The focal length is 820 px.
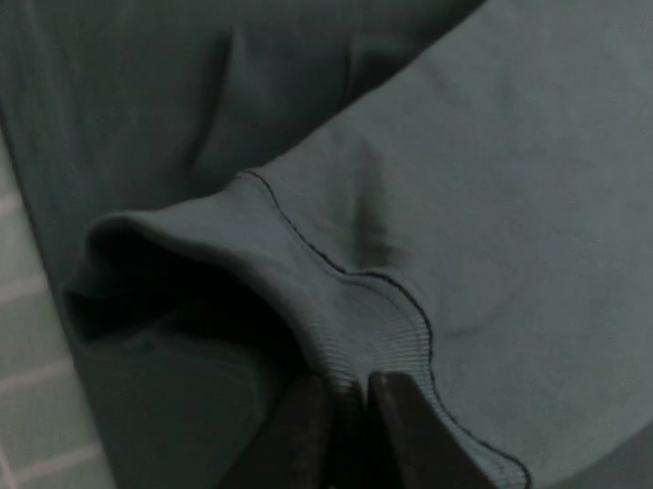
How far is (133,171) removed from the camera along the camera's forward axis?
369 mm

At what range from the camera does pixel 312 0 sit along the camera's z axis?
15.64 inches

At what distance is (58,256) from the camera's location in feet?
1.195

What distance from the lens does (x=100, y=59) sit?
38.4 centimetres

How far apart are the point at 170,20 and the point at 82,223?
4.16 inches

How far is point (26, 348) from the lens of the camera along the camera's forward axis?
0.356m

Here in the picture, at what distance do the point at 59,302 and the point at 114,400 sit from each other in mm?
50

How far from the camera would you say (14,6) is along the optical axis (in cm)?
38.5

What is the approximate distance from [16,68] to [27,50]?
1.0cm

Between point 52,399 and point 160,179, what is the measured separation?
0.105 m

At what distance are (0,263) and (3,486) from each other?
0.095 metres

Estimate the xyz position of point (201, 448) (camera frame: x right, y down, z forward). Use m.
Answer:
(-0.053, 0.087, 0.351)

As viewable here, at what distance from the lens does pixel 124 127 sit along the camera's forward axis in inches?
14.79

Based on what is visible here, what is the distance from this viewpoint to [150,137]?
14.66 inches

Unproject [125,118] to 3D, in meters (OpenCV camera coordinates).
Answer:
(-0.092, -0.058, 0.377)

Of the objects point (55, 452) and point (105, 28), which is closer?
point (55, 452)

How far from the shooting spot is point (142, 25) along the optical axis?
15.23 inches

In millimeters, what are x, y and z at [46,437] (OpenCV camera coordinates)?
(-118, 81, 348)
